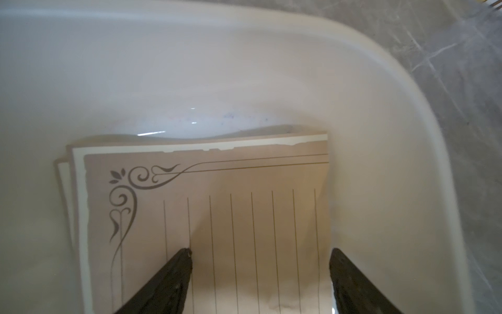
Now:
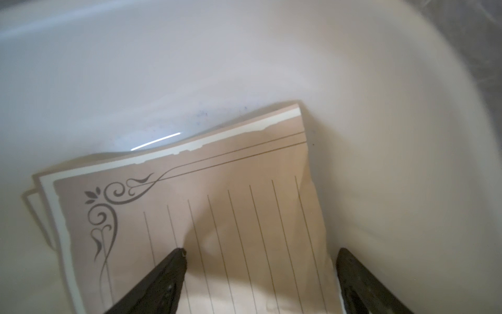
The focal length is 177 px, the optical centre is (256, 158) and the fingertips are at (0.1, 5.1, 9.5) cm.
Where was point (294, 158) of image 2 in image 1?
[316, 174]
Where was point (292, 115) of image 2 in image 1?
[321, 139]
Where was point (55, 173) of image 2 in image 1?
[87, 148]
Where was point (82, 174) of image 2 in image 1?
[112, 152]
